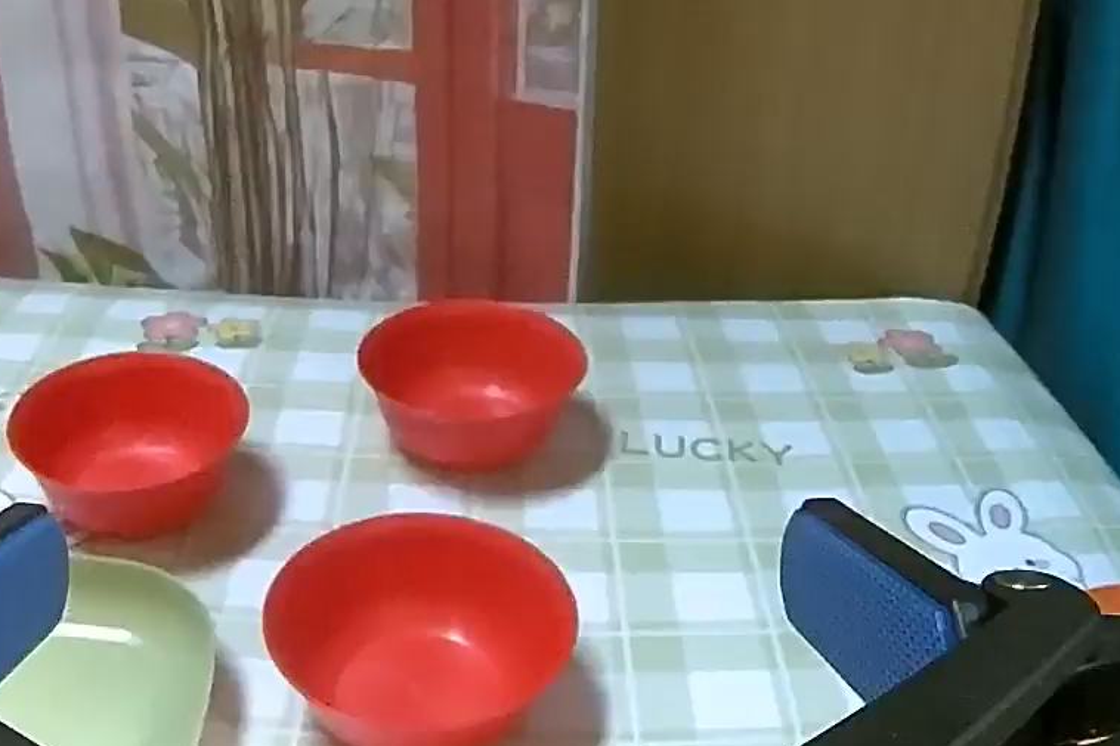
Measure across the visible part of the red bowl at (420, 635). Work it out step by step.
Actual span ≈ 10.9 cm
Opposite edges: (314, 711), (527, 542)
Span in the image = √((527 − 314)² + (711 − 542)²) = 272 px
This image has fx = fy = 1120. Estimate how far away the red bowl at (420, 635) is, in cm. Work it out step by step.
Depth = focal length × actual span / span in the image = 1120 × 10.9 / 272 = 44.9 cm
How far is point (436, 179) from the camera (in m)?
0.750
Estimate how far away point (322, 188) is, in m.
0.762
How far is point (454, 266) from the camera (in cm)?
77.8
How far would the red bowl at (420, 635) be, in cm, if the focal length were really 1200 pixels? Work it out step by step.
Depth = focal length × actual span / span in the image = 1200 × 10.9 / 272 = 48.1 cm
